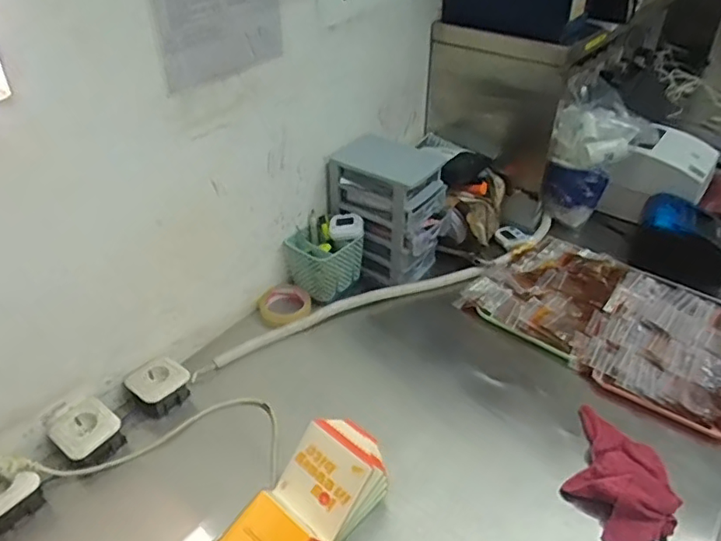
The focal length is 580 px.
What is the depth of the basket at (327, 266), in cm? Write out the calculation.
Edges: (285, 266), (361, 266)
Physical size ≈ 15.2 cm
Size in the image = 361 - 285 = 76 px
Depth = focal length × physical size / size in the image = 580 × 15.2 / 76 = 116.0 cm
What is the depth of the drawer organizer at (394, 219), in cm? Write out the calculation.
Edges: (384, 137), (384, 285)
Physical size ≈ 29.9 cm
Size in the image = 285 - 137 = 148 px
Depth = focal length × physical size / size in the image = 580 × 29.9 / 148 = 117.2 cm
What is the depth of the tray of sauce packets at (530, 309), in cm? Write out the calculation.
Edges: (454, 302), (578, 363)
Physical size ≈ 27.7 cm
Size in the image = √((578 - 454)² + (363 - 302)²) = 138 px
Depth = focal length × physical size / size in the image = 580 × 27.7 / 138 = 116.4 cm
